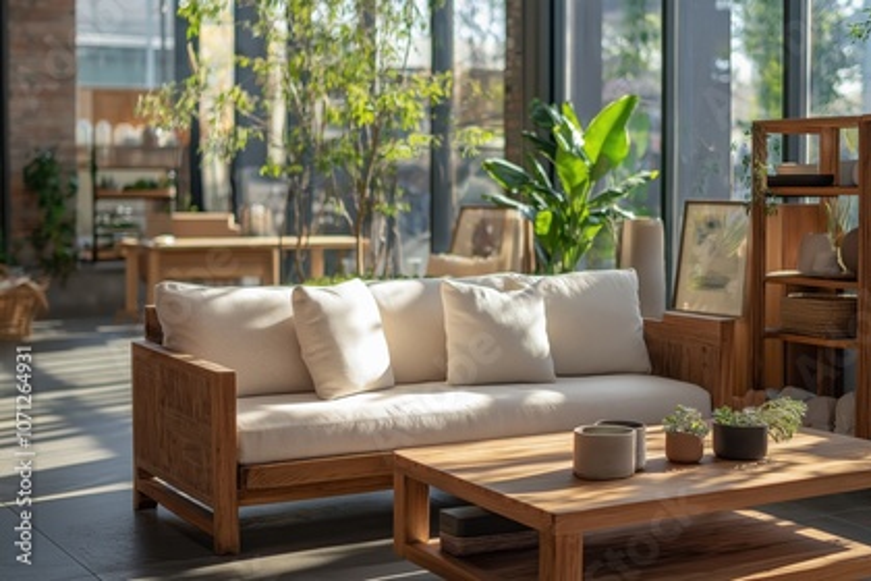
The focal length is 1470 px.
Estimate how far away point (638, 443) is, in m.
4.11
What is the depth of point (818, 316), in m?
6.20
